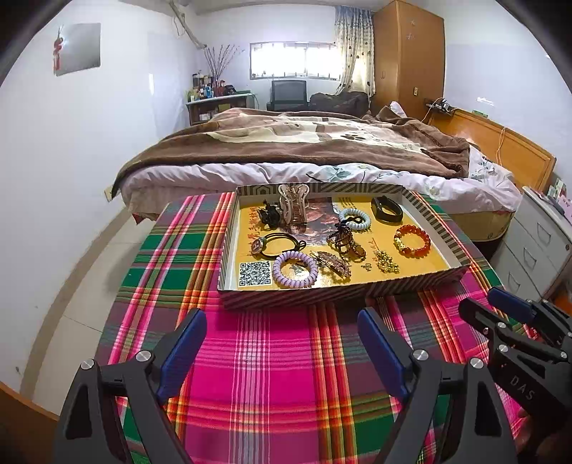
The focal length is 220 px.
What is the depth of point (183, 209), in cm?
38.5
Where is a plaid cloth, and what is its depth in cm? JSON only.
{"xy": [281, 386], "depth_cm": 16.4}
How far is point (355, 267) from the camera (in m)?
0.264
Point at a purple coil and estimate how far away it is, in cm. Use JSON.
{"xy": [289, 255], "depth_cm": 27.0}
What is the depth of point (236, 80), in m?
2.108
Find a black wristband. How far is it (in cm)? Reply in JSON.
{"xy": [378, 202], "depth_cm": 35.5}
